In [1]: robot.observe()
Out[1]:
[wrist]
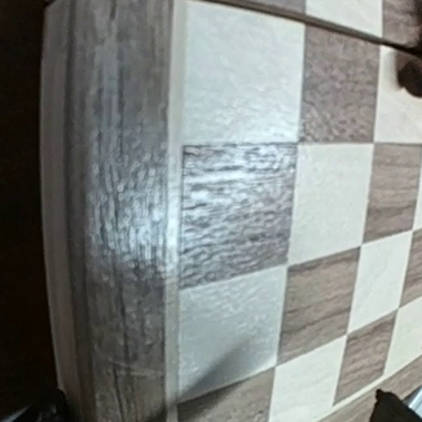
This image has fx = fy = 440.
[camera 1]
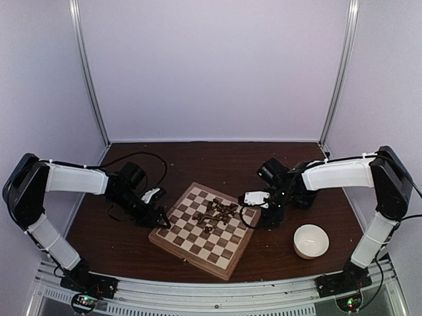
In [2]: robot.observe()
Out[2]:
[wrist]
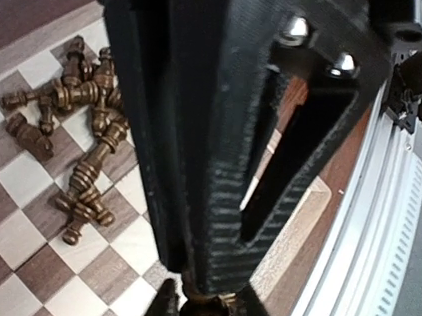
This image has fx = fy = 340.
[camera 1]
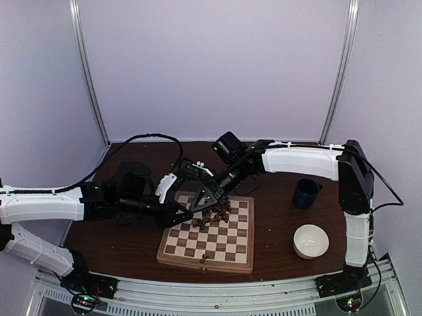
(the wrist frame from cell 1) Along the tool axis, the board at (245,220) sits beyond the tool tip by 0.9 in.
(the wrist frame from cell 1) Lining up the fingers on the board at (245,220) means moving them 0.2 in right and 1.6 in up.
